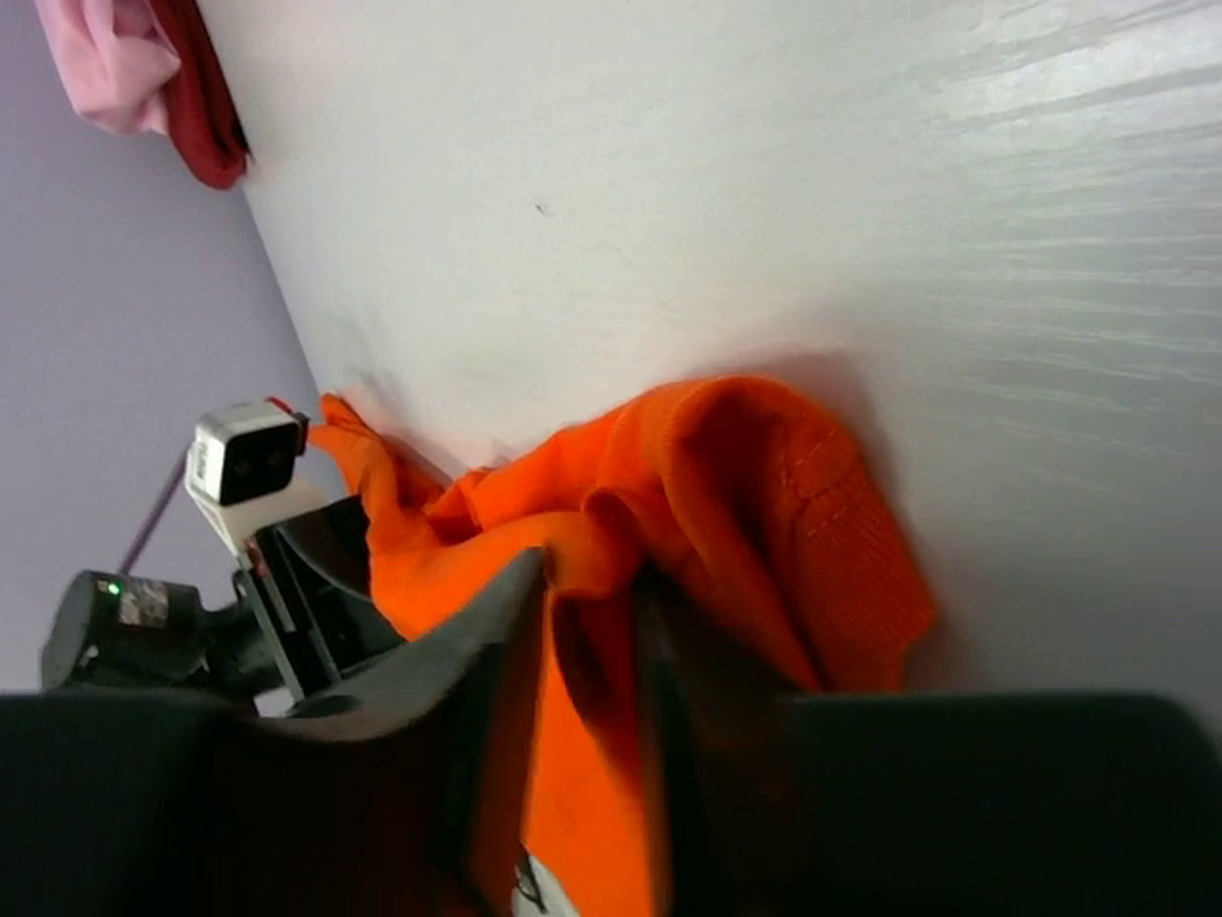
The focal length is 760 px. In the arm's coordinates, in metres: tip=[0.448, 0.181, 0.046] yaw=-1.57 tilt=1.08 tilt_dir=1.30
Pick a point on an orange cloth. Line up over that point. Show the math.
Orange cloth: pixel (732, 482)
Going straight down, the gripper lands at: (664, 531)
Error right in the image ~ 0.031 m
Error up in the image ~ 0.037 m
Image right, in the arm's axes = (cos(yaw), sin(yaw)) = (cos(-1.57), sin(-1.57)) = (0.001, -1.000)
Image up, in the arm's axes = (-sin(yaw), cos(yaw)) = (1.000, 0.001)
Move = error right * image right + error up * image up = 0.031 * (0.001, -1.000) + 0.037 * (1.000, 0.001) = (0.037, -0.031) m
Goal = tip + move = (0.448, 0.181) + (0.037, -0.031) = (0.485, 0.150) m
Distance to move = sqrt(0.037**2 + (-0.031)**2) = 0.048 m
Lined up to begin with (within 0.02 m)? 0.048 >= 0.02, so no
